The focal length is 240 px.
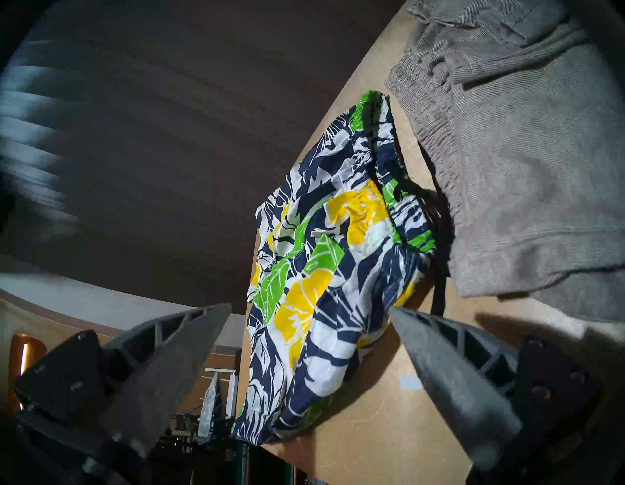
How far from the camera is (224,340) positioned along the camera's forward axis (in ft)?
4.531

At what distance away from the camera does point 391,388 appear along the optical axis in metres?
0.182

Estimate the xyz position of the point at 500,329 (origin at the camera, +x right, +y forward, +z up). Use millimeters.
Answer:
(115, 125, -53)

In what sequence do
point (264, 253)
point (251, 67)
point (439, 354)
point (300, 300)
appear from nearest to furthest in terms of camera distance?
point (439, 354) < point (300, 300) < point (264, 253) < point (251, 67)

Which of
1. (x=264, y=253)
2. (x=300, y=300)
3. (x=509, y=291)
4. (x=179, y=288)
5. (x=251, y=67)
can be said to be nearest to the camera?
(x=509, y=291)

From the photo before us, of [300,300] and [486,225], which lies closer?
[486,225]

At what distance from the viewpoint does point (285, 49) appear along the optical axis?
80.1 centimetres

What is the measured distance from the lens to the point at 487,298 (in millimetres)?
138

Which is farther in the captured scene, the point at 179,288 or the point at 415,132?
the point at 179,288

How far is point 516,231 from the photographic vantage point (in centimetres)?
9.8

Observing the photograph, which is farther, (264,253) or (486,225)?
(264,253)

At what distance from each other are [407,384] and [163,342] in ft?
0.579

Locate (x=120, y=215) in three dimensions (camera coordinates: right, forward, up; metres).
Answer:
(-1.422, 1.629, 0.194)

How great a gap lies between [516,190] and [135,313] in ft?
5.220

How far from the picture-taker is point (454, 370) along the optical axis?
0.215ft

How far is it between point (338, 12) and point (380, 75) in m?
0.646

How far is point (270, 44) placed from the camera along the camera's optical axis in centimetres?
78.7

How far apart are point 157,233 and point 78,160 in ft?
2.609

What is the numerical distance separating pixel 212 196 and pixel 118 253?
123.8 cm

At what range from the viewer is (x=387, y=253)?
185 millimetres

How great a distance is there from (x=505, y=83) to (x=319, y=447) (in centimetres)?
37.2

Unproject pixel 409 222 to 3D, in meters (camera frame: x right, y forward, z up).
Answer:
(0.088, 0.203, 0.016)

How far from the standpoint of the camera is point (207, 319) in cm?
9.1
